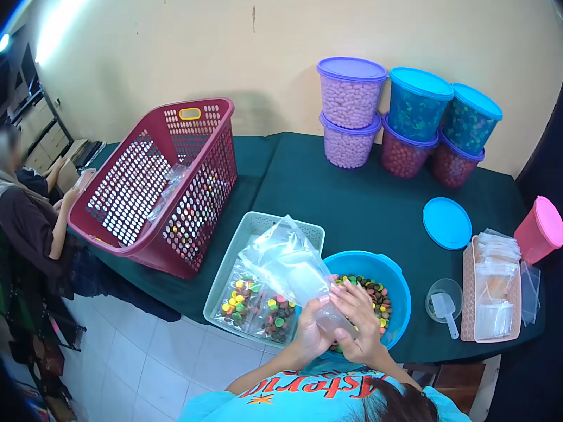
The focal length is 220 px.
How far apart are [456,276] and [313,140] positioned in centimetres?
73.3

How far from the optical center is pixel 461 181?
0.59 meters

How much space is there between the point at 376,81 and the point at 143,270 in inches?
35.80

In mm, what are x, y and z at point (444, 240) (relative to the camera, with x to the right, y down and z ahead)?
(510, 99, 532)

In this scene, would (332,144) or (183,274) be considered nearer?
(183,274)

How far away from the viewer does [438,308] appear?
413mm

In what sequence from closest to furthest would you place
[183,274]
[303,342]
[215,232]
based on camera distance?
[303,342]
[183,274]
[215,232]

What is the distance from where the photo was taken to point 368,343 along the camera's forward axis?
0.750ft

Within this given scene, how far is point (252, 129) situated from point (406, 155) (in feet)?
2.21

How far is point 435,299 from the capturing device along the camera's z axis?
43.7 cm

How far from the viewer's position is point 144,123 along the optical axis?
2.206ft

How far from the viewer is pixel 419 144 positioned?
0.56m

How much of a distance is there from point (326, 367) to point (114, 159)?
2.785 feet

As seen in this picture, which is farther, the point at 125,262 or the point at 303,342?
the point at 125,262

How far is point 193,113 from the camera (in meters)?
0.68

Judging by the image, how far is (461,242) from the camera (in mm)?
515

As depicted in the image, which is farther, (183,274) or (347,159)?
(347,159)

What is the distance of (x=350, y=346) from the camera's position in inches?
8.71

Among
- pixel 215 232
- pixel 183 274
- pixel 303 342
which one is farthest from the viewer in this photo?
pixel 215 232

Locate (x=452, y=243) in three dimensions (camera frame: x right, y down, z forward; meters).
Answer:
(0.541, 0.108, 0.521)

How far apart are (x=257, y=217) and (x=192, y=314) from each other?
350 millimetres

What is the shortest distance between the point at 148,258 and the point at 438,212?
0.86m

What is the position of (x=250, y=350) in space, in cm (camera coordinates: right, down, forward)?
(-18.8, 80.8, 105.4)
